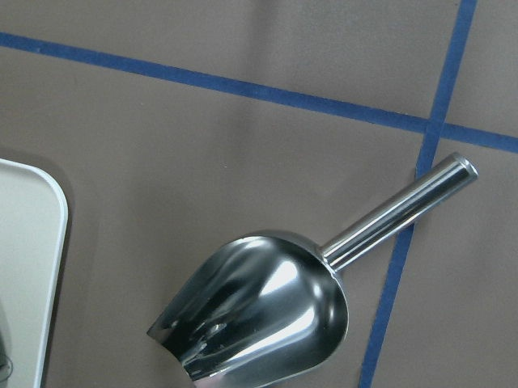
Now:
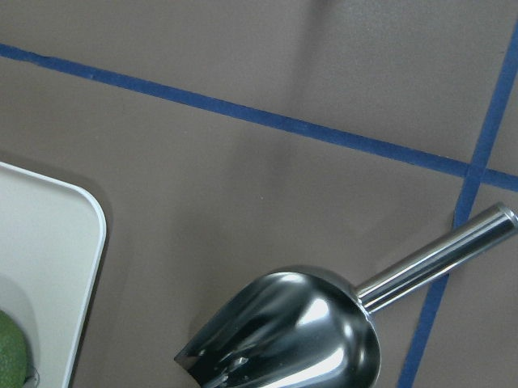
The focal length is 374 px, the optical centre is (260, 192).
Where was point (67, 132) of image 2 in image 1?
[17, 110]
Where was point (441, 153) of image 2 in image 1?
[400, 110]
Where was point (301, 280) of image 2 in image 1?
[268, 243]
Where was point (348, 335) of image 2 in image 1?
[317, 294]
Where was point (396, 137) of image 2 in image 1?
[355, 96]
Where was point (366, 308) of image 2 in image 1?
[331, 266]
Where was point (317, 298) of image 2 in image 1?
[285, 261]
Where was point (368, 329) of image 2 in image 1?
[336, 287]
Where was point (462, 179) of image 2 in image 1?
[422, 134]
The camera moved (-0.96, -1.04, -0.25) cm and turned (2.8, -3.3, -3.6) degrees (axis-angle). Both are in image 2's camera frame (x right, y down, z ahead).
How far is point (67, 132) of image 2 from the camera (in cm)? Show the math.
Same point in image 1: (17, 110)
Lens distortion: small
Without the rotation = (17, 110) rotated by (-2.8, 3.3, 3.6) degrees = (54, 118)
Shift in y = 118 - 132 = -14 px
Pixels from centre = 118 - 192 = -74 px
Depth = (focal length * move down - pixels from centre * move ahead) / shift = (374 * (-1.04) - (-74) * (-0.25)) / (-14) = (-388.96 - 18.5) / (-14) = -407.46 / (-14) = 29.1 cm
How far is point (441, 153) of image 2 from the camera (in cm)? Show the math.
Same point in image 1: (400, 110)
Lens distortion: small
Without the rotation = (400, 110) rotated by (-2.8, 3.3, 3.6) degrees = (428, 137)
Shift in y = 137 - 153 = -16 px
Pixels from centre = 137 - 192 = -55 px
Depth = (focal length * move down - pixels from centre * move ahead) / shift = (374 * (-1.04) - (-55) * (-0.25)) / (-16) = (-388.96 - 13.75) / (-16) = -402.71 / (-16) = 25.2 cm
